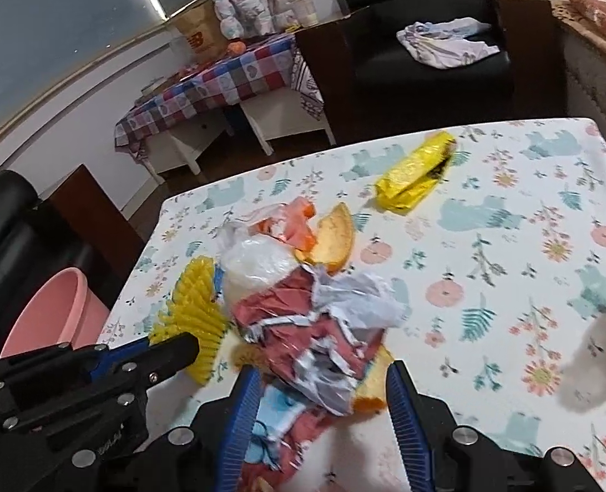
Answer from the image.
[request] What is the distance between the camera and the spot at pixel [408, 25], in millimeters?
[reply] 1231 mm
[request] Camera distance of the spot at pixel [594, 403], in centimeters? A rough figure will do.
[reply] 11 cm
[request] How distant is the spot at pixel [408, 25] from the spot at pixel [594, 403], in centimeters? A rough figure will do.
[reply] 157 cm
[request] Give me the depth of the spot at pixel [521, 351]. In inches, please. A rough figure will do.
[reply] 6 in
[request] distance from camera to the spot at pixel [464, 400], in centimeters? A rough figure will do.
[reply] 15 cm
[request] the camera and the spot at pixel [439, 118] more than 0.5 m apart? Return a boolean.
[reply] true
